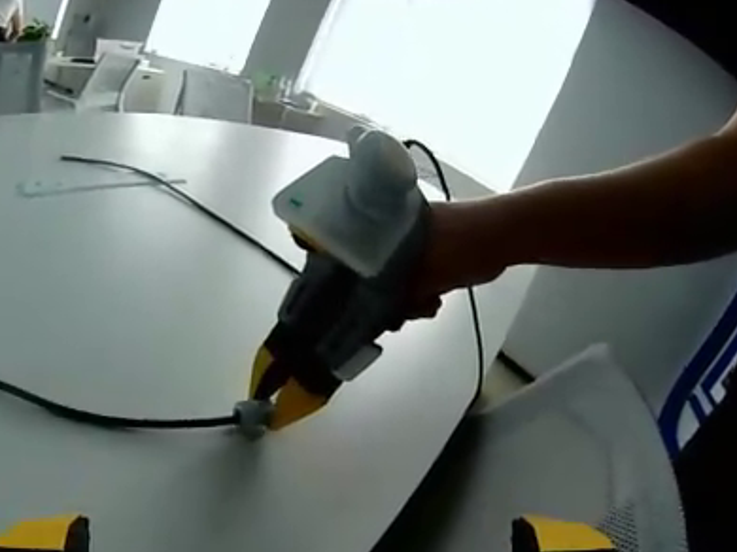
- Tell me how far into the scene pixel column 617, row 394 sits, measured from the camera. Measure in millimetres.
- Approximately 302 mm.
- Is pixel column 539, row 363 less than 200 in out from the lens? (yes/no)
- Yes.
